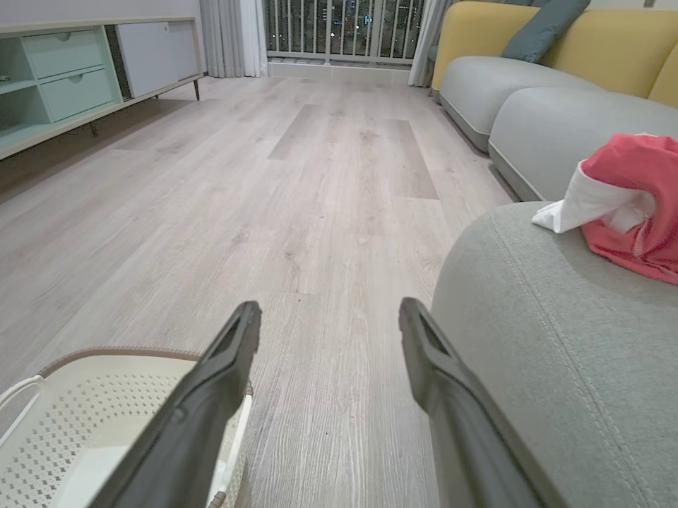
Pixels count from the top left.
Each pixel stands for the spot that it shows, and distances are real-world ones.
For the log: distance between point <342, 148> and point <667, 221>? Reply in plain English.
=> I get 1.62 m.
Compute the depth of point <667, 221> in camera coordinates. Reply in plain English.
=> Around 0.31 m.
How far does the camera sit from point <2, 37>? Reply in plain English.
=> The camera is 1.05 m from point <2, 37>.
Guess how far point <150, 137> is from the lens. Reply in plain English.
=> About 1.83 m from the camera.
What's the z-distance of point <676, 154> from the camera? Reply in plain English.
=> 0.29 m, roughly.
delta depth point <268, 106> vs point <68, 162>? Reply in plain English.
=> Looks like 1.04 m.
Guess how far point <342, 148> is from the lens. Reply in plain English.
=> Around 1.82 m.
